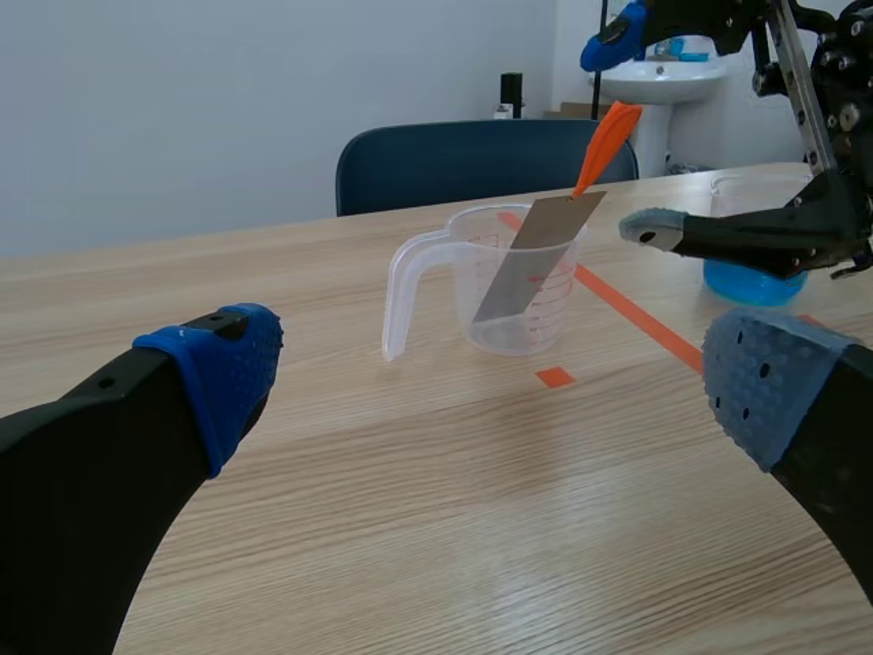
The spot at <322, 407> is 0.0 centimetres above the table.
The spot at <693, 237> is 12.2 centimetres above the table.
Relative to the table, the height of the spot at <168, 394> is 16.0 centimetres.
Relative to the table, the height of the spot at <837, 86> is 18.1 centimetres.
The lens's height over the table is 20.9 centimetres.
